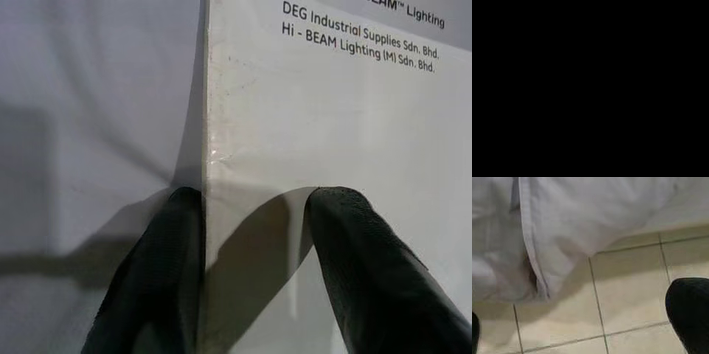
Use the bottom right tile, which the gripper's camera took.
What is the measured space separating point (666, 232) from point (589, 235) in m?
0.543

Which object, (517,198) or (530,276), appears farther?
(530,276)

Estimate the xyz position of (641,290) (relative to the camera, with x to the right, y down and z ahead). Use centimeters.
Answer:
(11.2, 5.7, 78.3)

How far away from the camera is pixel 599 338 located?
0.739 meters

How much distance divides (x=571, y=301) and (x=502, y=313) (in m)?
0.148

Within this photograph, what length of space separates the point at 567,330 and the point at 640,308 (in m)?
0.172

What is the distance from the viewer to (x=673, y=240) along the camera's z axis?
82.8 centimetres

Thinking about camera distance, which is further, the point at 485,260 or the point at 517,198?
the point at 485,260

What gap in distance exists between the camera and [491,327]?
26.57 inches

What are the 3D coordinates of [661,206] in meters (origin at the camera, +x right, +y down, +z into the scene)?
(0.070, -0.059, 0.352)

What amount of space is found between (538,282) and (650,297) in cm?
46.6

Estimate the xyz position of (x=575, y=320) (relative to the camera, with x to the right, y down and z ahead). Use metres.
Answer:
(-0.033, 0.117, 0.729)

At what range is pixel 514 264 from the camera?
37.6cm

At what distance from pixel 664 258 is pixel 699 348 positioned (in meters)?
0.735

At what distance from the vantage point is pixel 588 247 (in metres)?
0.337

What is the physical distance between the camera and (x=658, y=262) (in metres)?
0.806

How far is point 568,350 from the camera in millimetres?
716

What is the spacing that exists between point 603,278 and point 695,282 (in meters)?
0.661

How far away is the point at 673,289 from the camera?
10.8 cm

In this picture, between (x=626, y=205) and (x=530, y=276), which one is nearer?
(x=626, y=205)

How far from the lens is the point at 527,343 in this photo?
692 mm
